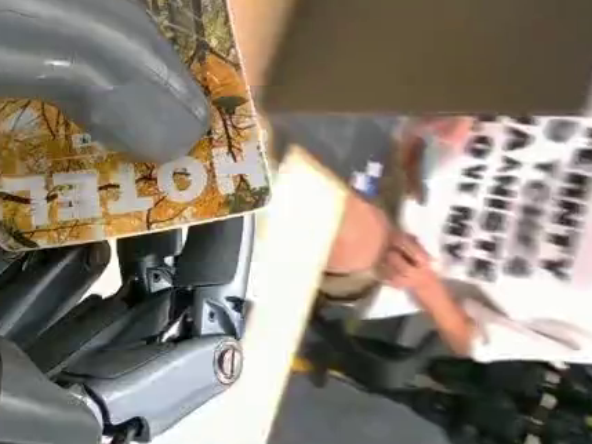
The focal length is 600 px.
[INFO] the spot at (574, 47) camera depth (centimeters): 34.6
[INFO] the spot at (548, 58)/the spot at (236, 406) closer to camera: spot at (548, 58)
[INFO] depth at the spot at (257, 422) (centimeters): 63.2
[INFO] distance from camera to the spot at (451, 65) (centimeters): 39.1
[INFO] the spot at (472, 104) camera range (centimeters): 37.3
